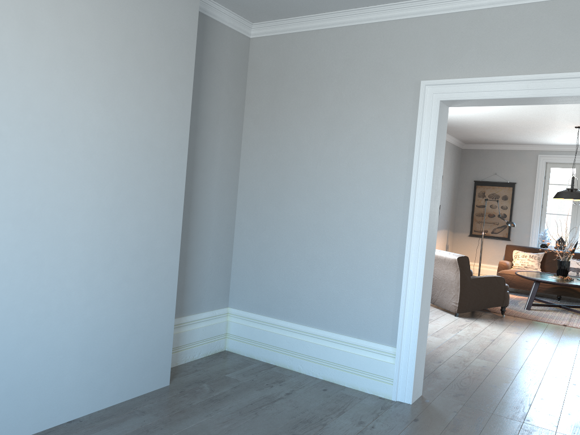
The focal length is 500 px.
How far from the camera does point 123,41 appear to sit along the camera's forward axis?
285cm

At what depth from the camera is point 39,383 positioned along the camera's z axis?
2.60 metres

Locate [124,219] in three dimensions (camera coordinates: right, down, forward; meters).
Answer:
(-0.98, 0.03, 2.97)

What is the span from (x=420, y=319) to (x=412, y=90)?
5.18 ft

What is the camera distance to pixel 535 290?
23.9ft

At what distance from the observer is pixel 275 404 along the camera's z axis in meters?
3.23

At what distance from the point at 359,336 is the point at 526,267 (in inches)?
250

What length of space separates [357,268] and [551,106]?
4132mm

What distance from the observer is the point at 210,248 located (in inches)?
160

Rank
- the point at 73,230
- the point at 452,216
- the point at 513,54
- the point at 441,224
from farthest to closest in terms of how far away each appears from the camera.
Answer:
the point at 452,216 > the point at 441,224 > the point at 513,54 > the point at 73,230

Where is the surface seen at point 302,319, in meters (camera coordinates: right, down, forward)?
(0.09, 0.82, 3.92)

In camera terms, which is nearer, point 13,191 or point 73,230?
point 13,191

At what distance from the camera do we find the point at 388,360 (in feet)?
11.5

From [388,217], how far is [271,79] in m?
1.53

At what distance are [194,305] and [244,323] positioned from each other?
1.57ft

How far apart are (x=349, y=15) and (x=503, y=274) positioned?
21.1ft

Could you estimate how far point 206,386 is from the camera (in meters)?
3.44

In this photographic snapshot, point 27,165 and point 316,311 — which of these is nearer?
point 27,165

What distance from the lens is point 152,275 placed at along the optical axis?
3187 millimetres

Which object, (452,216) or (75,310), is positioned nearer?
(75,310)

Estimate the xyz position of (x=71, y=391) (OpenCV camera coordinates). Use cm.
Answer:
(-120, 98, 277)

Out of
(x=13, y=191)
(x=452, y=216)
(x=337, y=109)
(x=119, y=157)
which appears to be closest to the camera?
(x=13, y=191)

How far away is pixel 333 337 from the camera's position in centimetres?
374
